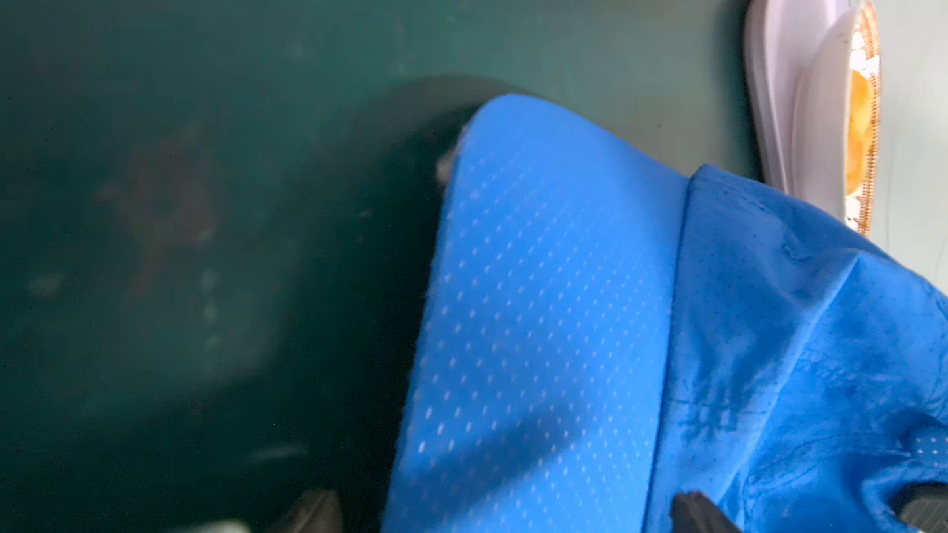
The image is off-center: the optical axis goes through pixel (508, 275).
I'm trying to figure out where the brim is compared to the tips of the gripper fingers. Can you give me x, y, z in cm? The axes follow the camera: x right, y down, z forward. 0.5, -1.4, -0.1
